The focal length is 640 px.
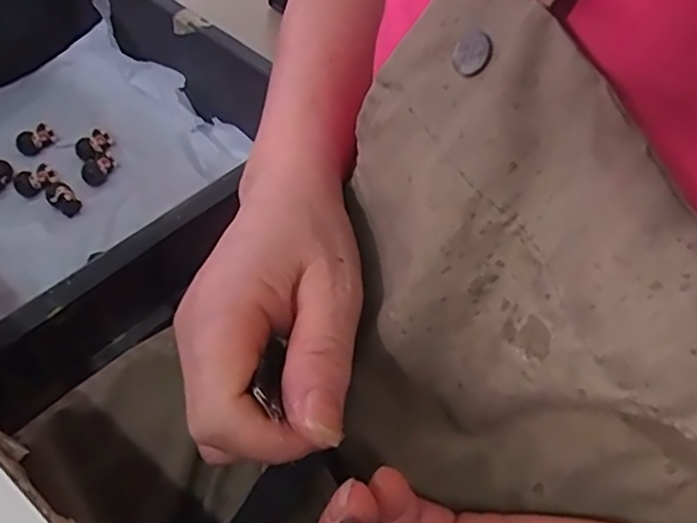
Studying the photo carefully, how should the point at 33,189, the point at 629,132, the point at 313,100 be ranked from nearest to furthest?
the point at 629,132 < the point at 313,100 < the point at 33,189

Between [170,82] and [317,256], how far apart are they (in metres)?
0.543

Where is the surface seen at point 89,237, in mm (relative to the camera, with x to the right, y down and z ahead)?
(-249, -23, 604)

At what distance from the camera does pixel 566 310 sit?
0.181 meters

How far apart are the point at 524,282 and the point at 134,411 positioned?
0.877 feet

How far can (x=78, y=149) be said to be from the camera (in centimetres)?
65.6

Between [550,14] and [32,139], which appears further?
[32,139]

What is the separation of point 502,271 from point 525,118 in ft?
0.163

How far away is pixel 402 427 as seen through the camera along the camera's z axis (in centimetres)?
24.8

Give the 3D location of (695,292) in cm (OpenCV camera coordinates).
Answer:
(8.0, 0.7, 15.0)

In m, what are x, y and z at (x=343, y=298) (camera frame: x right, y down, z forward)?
(-0.002, 0.013, 0.221)

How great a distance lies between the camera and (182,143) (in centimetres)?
68.2

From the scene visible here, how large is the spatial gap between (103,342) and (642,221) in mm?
466

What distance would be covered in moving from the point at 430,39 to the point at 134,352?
281 mm

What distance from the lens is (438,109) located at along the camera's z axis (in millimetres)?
197

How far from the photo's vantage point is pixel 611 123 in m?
0.164

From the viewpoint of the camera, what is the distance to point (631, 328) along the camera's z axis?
0.165m

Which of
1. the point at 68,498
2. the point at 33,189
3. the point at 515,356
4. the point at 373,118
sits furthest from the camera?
the point at 33,189

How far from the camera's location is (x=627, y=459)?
0.220 metres

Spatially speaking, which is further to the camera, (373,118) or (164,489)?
(164,489)

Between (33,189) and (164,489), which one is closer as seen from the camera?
(164,489)

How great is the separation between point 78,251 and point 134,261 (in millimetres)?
162

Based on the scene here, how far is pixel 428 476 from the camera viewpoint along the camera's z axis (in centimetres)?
24.3
